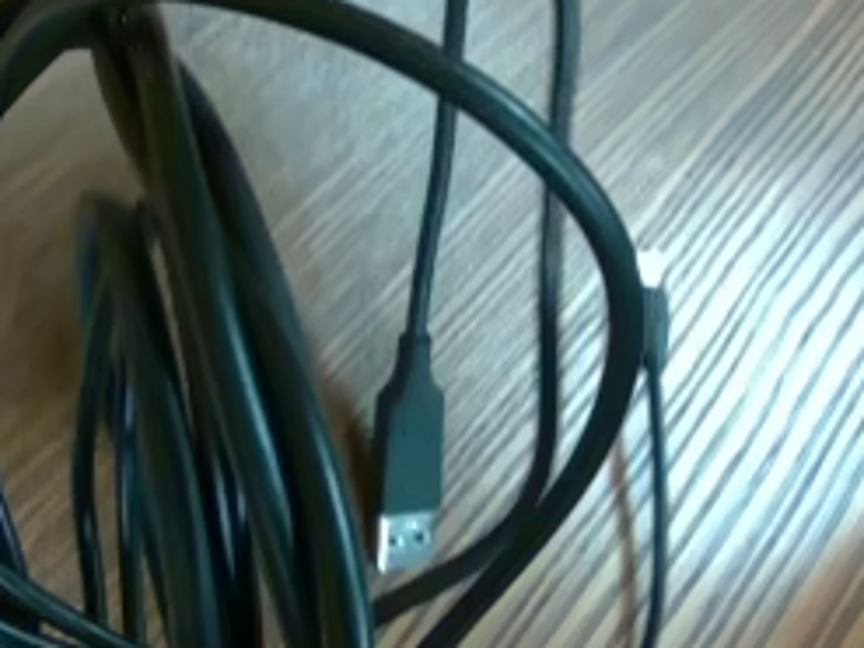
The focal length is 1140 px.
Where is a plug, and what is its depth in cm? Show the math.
Pixel: (411, 404)
Edges: (409, 334), (409, 569)
Size in pixels = 569 - 334 = 235 px
True size ≈ 4.8 cm
Distance = focal length * true size / size in pixels = 1140 * 4.8 / 235 = 23.3 cm
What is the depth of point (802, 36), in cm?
31.0
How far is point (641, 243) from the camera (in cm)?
27.7
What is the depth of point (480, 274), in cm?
25.3
